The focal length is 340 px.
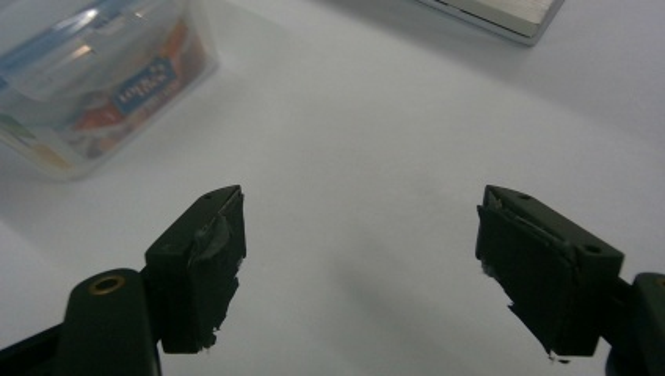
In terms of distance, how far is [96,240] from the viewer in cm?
16.1

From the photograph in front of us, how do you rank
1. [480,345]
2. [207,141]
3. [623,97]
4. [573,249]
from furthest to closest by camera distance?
[623,97] → [207,141] → [480,345] → [573,249]

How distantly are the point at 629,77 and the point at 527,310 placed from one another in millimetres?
225

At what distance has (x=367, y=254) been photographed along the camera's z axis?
0.161m

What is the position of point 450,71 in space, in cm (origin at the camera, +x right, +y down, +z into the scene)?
(7.6, -7.4, 21.7)

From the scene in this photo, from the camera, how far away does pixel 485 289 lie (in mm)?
155

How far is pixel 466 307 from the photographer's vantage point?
0.151 metres

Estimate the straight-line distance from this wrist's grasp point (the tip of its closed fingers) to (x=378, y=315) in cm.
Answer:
6.2

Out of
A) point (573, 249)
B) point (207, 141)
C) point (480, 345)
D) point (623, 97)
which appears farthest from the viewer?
point (623, 97)

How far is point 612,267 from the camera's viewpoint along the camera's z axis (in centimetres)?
6.4

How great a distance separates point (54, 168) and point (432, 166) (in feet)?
0.657

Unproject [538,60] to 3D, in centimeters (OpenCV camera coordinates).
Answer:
(13.7, -8.4, 22.3)

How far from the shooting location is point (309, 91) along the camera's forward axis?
0.207 meters

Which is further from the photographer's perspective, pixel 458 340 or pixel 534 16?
pixel 534 16

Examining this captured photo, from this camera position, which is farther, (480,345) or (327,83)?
(327,83)

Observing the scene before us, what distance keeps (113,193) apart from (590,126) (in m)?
0.268

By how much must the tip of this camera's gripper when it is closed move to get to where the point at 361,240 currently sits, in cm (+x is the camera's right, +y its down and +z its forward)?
(0.5, 1.9, 5.2)

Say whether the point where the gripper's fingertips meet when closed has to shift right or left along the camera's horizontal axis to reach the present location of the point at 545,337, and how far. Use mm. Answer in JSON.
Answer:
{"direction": "right", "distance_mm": 37}

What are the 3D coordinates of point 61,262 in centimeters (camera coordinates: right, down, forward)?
(-12.4, 3.4, 15.5)

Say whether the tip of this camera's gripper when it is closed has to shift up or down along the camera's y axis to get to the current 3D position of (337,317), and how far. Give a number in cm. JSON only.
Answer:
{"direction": "down", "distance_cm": 5.0}

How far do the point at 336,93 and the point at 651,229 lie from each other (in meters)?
0.180

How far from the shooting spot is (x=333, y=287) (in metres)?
0.154

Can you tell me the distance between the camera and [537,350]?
0.144m

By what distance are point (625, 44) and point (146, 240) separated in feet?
1.052

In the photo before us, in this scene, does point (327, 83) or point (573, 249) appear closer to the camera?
point (573, 249)

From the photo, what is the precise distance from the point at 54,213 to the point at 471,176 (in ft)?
0.697

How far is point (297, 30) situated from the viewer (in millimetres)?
233
